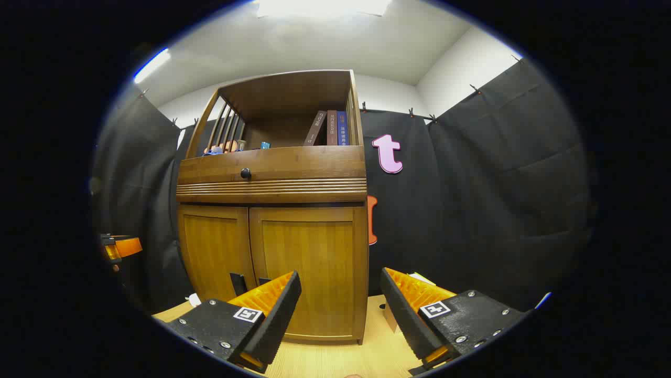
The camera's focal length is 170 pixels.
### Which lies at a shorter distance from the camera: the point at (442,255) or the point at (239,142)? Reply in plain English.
Weighing the point at (442,255) against the point at (239,142) for camera distance, the nearer is the point at (239,142).

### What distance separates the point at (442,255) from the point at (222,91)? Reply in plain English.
The actual distance between the point at (442,255) and the point at (222,91) is close to 66.0 inches.

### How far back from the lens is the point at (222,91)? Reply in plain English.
Looking through the camera, the point at (222,91) is about 19.9 inches away.

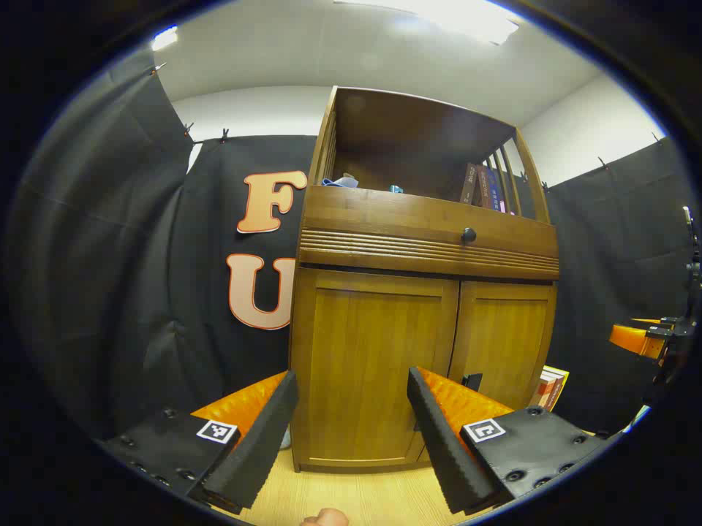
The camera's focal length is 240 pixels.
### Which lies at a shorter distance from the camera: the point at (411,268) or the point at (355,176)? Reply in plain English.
Weighing the point at (411,268) against the point at (355,176) for camera distance, the nearer is the point at (411,268).

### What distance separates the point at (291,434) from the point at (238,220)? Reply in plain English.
The actual distance between the point at (291,434) and the point at (238,220) is close to 32.0 inches.

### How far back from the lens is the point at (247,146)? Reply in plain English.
Looking through the camera, the point at (247,146) is about 35.5 inches away.

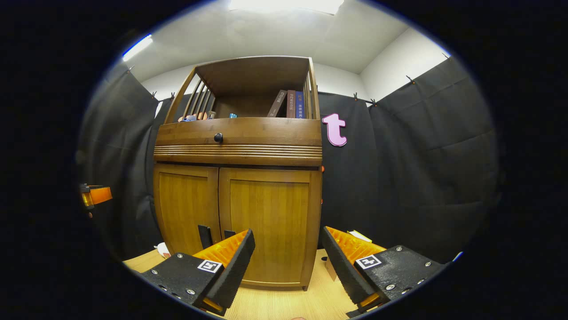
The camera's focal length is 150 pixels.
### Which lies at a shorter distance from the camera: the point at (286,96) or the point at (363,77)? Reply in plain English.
Weighing the point at (286,96) against the point at (363,77) for camera distance, the nearer is the point at (286,96).

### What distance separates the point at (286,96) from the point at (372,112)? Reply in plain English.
The actual distance between the point at (286,96) and the point at (372,112) is close to 38.0 inches.

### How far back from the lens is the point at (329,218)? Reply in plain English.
Looking through the camera, the point at (329,218) is about 36.4 inches away.

